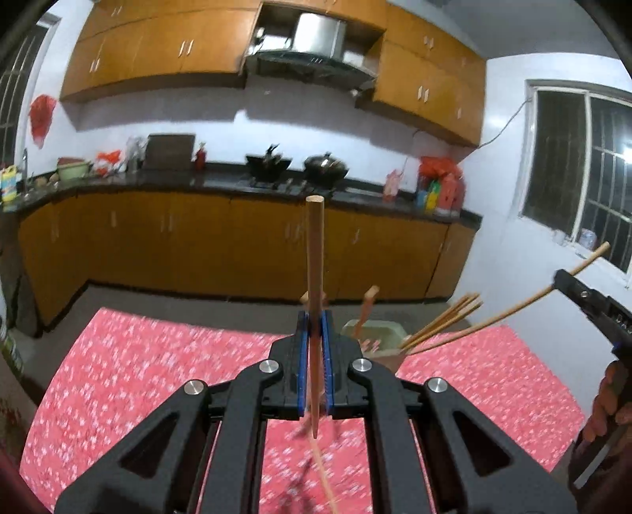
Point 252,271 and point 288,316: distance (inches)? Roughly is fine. Roughly 15 inches.
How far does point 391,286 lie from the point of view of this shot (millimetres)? About 1792 millimetres.
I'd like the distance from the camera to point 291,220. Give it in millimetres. About 1414 millimetres from the camera.
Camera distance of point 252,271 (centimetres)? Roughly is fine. It's 149 centimetres away.
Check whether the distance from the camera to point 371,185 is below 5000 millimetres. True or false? True
